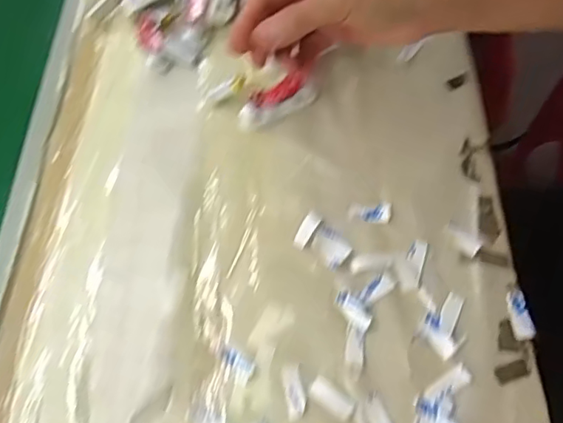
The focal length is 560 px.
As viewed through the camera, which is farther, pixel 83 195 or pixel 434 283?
pixel 83 195

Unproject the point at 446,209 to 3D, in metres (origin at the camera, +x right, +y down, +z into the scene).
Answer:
(0.109, -0.002, 0.365)

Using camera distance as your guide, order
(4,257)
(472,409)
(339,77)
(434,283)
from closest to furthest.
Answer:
(472,409) → (434,283) → (4,257) → (339,77)

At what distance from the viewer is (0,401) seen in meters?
0.34

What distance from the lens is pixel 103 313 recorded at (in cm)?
36.1

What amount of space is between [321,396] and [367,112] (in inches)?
7.97

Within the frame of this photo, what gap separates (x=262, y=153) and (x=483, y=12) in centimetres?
17.5

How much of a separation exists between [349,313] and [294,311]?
1.31 inches

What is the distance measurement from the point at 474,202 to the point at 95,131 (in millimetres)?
280

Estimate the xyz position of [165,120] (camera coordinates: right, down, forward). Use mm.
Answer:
(-88, -69, 423)

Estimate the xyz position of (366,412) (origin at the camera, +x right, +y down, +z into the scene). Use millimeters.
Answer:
(47, 110, 316)

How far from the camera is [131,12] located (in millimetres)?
465

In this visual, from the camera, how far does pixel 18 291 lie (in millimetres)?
369

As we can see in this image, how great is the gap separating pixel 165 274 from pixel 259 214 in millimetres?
72

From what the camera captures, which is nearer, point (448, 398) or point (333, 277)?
point (448, 398)

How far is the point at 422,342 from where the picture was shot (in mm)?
328

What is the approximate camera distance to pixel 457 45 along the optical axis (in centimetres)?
41.8

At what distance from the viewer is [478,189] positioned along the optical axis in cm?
37.0

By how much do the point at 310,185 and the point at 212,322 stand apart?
0.368ft

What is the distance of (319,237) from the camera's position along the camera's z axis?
0.37m

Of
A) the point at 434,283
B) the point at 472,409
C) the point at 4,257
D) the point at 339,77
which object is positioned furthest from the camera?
the point at 339,77

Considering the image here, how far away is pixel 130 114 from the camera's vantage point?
431 mm

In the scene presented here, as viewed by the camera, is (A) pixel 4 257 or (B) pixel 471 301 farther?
(A) pixel 4 257
